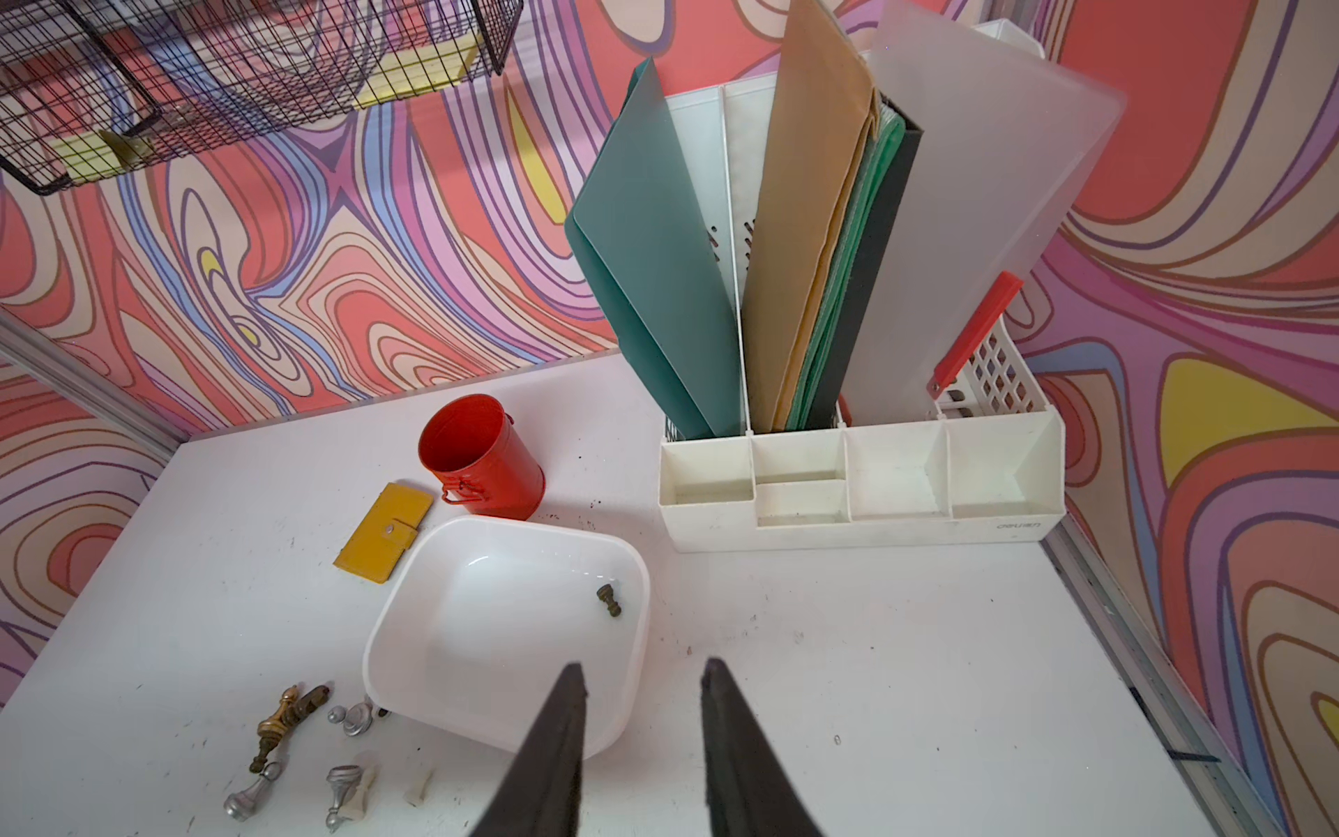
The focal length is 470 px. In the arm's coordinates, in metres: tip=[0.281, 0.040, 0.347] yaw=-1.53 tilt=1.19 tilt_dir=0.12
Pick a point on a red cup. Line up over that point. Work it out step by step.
Red cup: pixel (495, 492)
Spot straight below the gripper: (733, 810)
Gap right in the image ≈ -0.219 m
Gap up in the image ≈ 0.245 m
Image right, in the arm's axes = (cos(yaw), sin(yaw)) = (cos(-1.53), sin(-1.53)) = (0.041, -0.999)
Image up, in the arm's axes = (-sin(yaw), cos(yaw)) = (0.999, 0.041)
Move = gap right · image right + gap up · image up = -0.219 · (0.041, -0.999) + 0.245 · (0.999, 0.041) = (0.236, 0.229) m
Target = tip + move = (0.281, 0.040) + (0.236, 0.229) = (0.517, 0.269) m
Length of the move = √(0.236² + 0.229²) = 0.329 m
Already lined up (within 0.02 m)? 0.329 ≥ 0.02, so no
